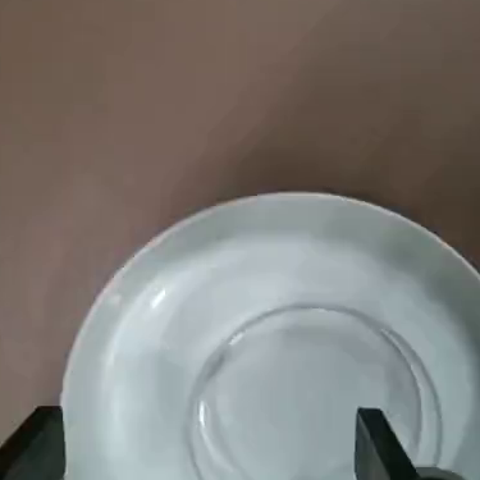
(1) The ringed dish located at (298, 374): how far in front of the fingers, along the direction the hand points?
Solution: Projected onto the approach axis, the distance from the fingertips to the ringed dish located at (298, 374) comes to 4.6 centimeters.
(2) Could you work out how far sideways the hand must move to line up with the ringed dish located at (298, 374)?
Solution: The arm's lateral step to align the jaws with the ringed dish located at (298, 374) is 3.2 centimeters to the right.
